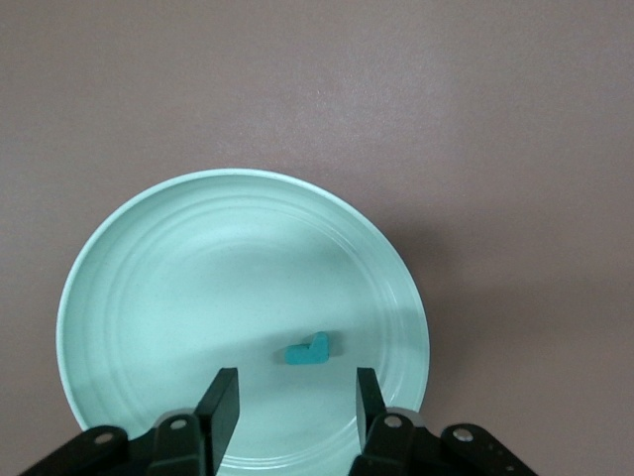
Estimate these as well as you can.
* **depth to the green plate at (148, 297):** 221 millimeters.
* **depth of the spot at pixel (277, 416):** 228 millimeters.
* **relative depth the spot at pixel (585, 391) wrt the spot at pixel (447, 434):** 122 millimeters.
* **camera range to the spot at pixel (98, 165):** 218 millimeters.
